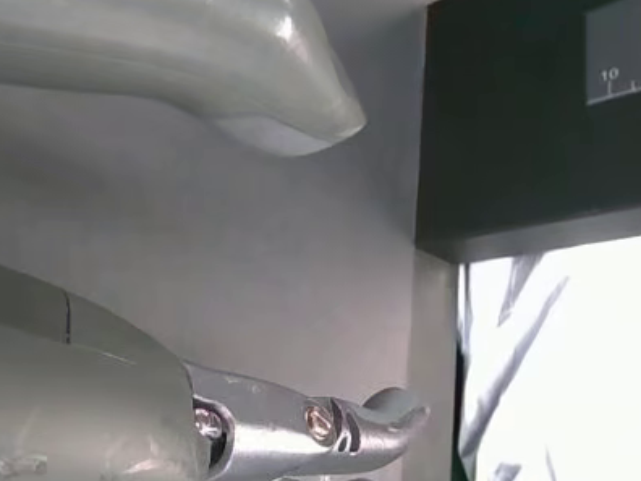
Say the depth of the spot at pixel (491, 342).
About 41.1 cm
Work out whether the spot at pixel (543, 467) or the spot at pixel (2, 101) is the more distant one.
The spot at pixel (543, 467)
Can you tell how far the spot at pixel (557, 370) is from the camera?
About 40.7 cm
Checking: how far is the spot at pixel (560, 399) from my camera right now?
About 40.9 cm
